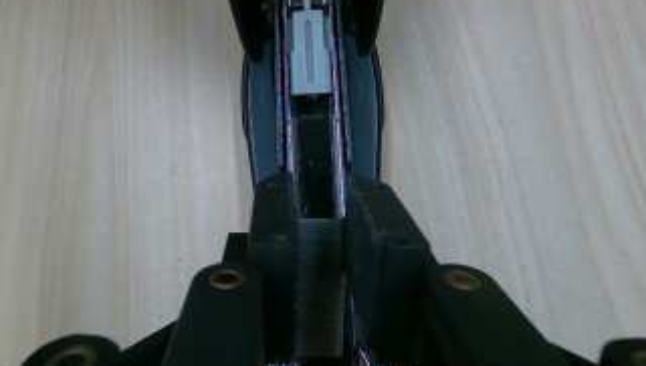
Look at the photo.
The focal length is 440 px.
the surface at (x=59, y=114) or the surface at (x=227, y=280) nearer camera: the surface at (x=227, y=280)
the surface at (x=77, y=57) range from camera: 18.1 centimetres
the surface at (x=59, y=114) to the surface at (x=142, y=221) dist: 6.1 centimetres
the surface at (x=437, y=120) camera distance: 17.5 centimetres
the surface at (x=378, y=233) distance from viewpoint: 8.0 centimetres
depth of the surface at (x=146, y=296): 15.8 centimetres
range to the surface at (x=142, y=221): 16.4 centimetres
